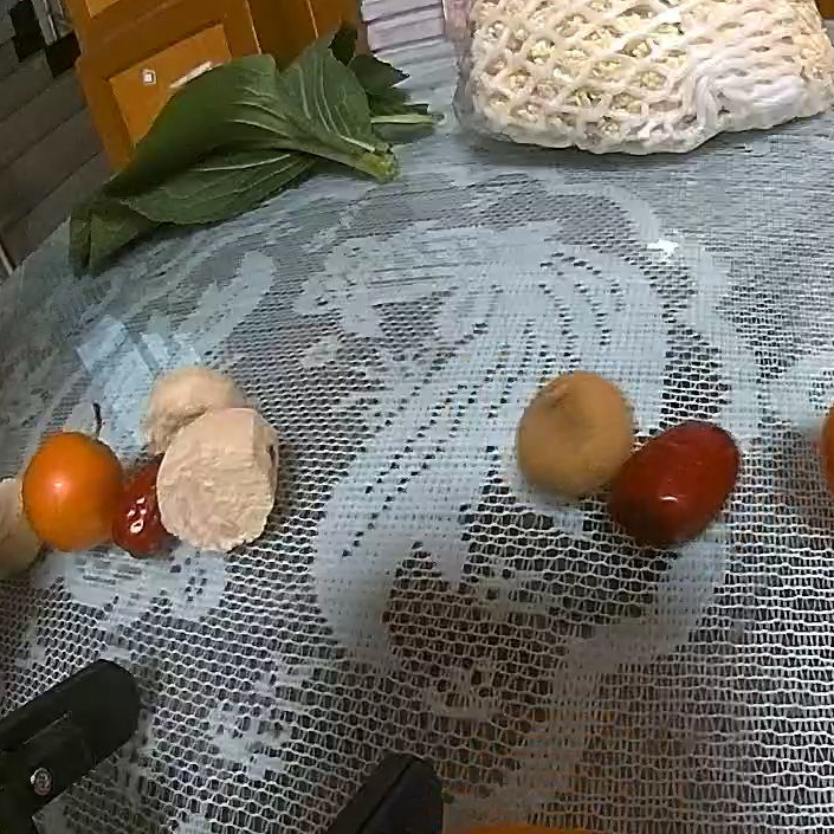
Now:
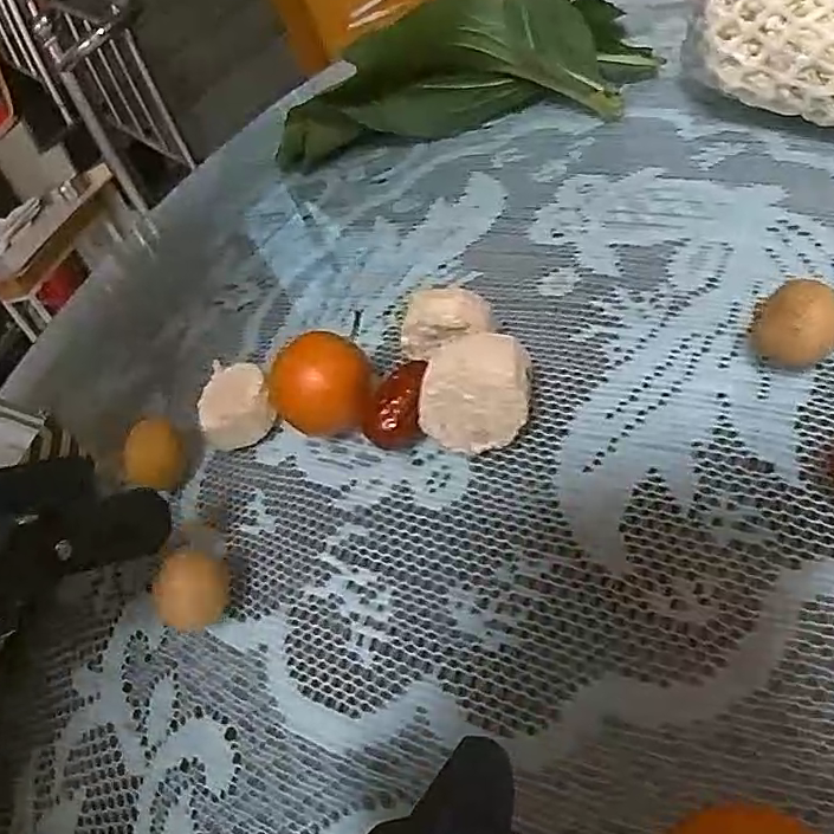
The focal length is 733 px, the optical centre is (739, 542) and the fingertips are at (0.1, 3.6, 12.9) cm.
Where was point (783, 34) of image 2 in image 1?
[551, 59]
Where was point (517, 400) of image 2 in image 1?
[258, 481]
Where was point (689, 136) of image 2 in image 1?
[462, 185]
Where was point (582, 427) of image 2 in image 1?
[340, 506]
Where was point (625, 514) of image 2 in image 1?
[388, 599]
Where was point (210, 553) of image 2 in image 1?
out of view
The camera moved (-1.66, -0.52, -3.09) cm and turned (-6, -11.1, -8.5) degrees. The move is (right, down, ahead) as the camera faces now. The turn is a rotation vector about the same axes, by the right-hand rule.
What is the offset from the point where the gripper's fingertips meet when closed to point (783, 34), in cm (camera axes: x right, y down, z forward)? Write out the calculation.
In image 1: (551, 59)
Lens distortion: significant, but it mostly cancels in the depth
Corrected for the turn = (551, 59) rotated by (6, 11.1, 8.5) degrees = (770, -61)
Parallax in y = -61 − 34 = -95 px
Pixels from centre = -61 − 542 = -603 px
Depth = (focal length × move down − pixels from centre × move ahead) / parallax = (733 × (-0.52) − (-603) × (-3.09)) / (-95) = (-381.16 − 1863.27) / (-95) = -2244.43 / (-95) = 23.6 cm
Right of the camera ≈ 1.7 cm
Down from the camera ≈ -19.9 cm
From the fingertips = (right, down, depth) − fingertips = (1.7, -19.9, 23.6) − (0.1, 3.6, 12.9) = (1.6, -23.5, 10.7) cm
Between the fingers? no
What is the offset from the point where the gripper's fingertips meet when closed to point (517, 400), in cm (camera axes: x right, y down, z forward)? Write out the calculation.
In image 1: (258, 481)
Lens distortion: too large to triangulate
Estimated depth ≈ 18.5 cm
Right of the camera ≈ -5.9 cm
Down from the camera ≈ -3.8 cm
From the fingertips = (right, down, depth) − fingertips = (-5.9, -3.8, 18.5) − (0.1, 3.6, 12.9) = (-6.0, -7.4, 5.6) cm
Between the fingers? no
